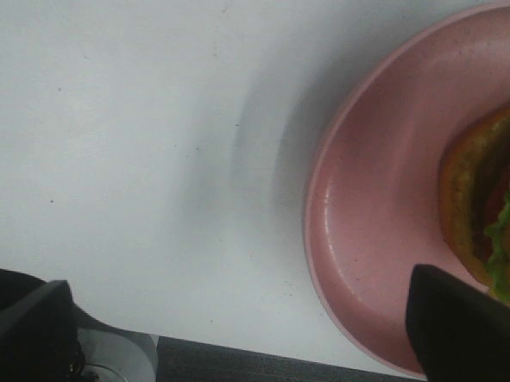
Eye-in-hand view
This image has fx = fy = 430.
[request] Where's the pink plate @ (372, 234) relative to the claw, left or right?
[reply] right
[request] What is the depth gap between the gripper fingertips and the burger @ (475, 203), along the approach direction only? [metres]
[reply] 0.111 m
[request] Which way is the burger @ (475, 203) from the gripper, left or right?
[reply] right
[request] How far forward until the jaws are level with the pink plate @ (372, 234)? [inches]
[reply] 4.7 in
